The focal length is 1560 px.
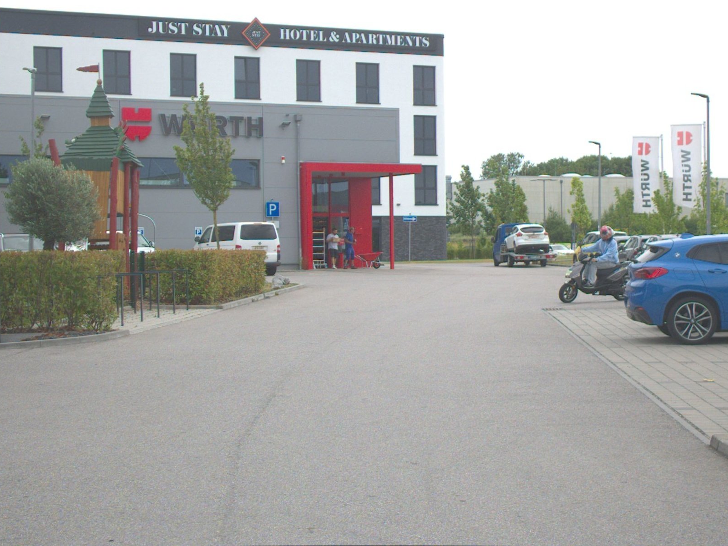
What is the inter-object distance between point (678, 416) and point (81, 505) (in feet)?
21.1

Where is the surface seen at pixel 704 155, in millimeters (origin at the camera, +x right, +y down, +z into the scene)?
(15898, -5446, 72728)

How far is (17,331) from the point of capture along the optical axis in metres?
22.5

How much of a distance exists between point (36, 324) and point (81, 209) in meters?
7.03

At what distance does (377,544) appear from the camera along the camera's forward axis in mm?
7948

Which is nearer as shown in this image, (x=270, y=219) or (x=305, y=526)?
(x=305, y=526)

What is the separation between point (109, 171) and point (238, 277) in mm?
4894

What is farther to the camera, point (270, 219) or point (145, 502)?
point (270, 219)

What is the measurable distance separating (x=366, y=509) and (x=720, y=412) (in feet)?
19.7

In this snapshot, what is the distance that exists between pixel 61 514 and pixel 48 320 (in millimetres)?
14323

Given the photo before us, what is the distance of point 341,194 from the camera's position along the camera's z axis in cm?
6886

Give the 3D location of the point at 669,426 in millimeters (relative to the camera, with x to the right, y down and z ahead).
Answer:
(2551, 1273, 13018)

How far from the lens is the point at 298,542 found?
8.00 m

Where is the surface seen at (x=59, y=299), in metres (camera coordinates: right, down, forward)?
(-4.42, 0.38, 22.64)

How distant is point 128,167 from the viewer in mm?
36062

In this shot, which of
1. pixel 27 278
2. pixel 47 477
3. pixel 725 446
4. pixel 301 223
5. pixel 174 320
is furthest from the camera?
pixel 301 223

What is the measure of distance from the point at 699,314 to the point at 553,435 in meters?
9.98

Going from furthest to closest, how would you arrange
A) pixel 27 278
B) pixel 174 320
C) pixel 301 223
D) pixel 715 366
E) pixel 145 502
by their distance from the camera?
pixel 301 223
pixel 174 320
pixel 27 278
pixel 715 366
pixel 145 502

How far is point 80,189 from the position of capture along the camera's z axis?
29625 millimetres

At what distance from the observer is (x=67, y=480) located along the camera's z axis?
32.8 ft

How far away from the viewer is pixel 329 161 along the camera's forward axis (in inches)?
2497

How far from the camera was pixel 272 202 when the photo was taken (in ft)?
207
